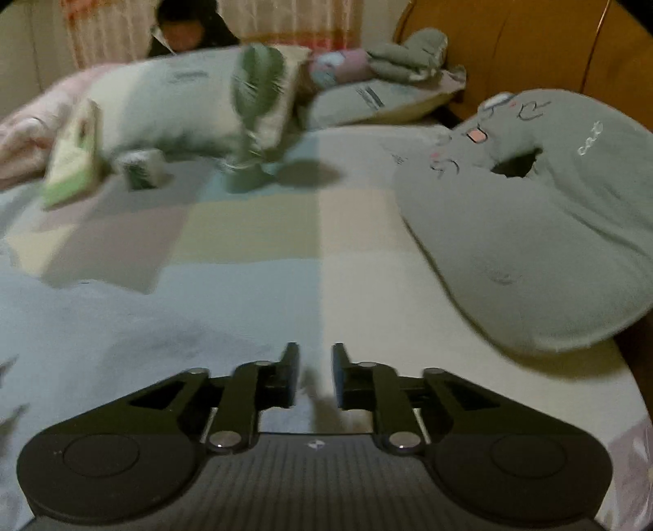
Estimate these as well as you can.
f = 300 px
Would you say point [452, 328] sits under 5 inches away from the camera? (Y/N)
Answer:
N.
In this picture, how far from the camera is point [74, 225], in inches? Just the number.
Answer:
15.3
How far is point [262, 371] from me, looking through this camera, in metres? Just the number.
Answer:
0.093
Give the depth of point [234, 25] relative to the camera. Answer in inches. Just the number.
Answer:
56.1
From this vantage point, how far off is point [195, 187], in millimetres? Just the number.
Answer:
418
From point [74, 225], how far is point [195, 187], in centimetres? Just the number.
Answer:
23.7
